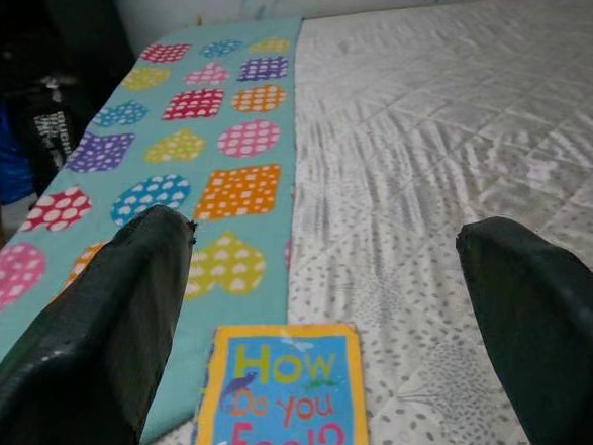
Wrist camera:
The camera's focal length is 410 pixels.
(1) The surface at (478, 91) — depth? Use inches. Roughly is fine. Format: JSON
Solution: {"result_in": 33}
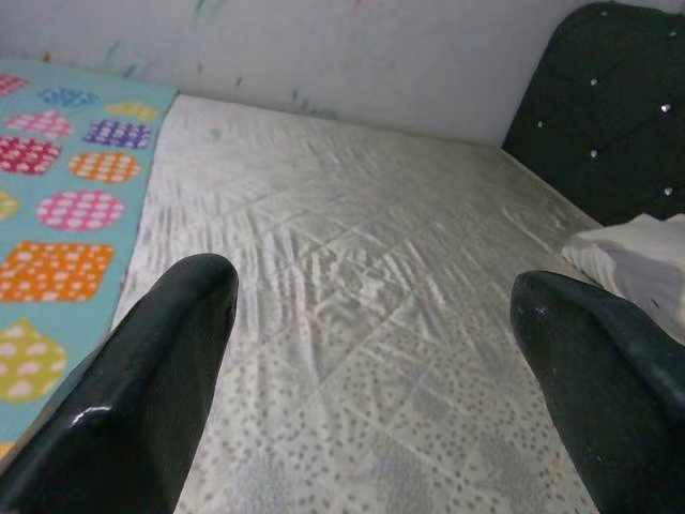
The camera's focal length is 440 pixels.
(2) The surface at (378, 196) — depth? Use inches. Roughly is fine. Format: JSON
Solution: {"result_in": 41}
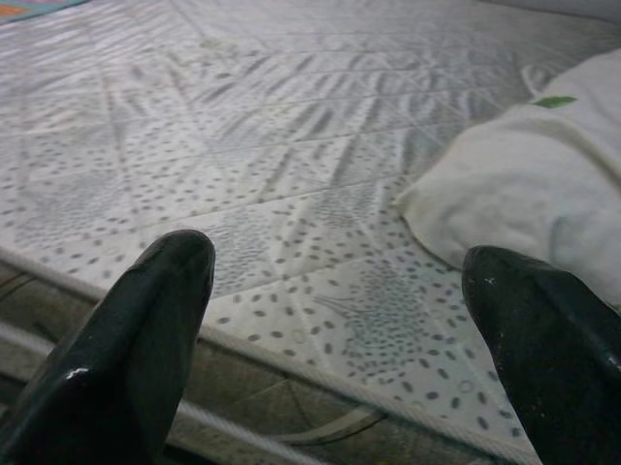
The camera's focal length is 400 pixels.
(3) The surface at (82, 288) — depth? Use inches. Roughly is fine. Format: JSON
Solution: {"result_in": 12}
